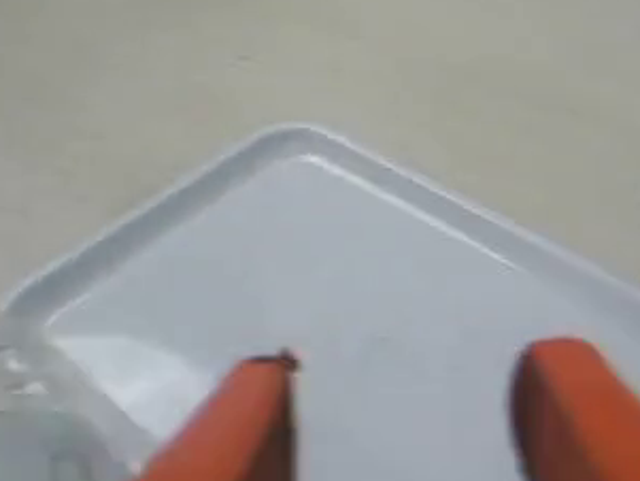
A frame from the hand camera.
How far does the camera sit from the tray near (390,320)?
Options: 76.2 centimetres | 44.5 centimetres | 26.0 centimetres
44.5 centimetres
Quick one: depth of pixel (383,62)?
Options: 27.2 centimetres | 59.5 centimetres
59.5 centimetres
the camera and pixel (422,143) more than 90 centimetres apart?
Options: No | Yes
No
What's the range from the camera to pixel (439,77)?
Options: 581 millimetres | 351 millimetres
581 millimetres
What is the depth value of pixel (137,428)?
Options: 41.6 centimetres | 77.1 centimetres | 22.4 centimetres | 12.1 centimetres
41.6 centimetres
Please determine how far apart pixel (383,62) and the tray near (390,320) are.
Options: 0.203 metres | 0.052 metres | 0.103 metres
0.203 metres
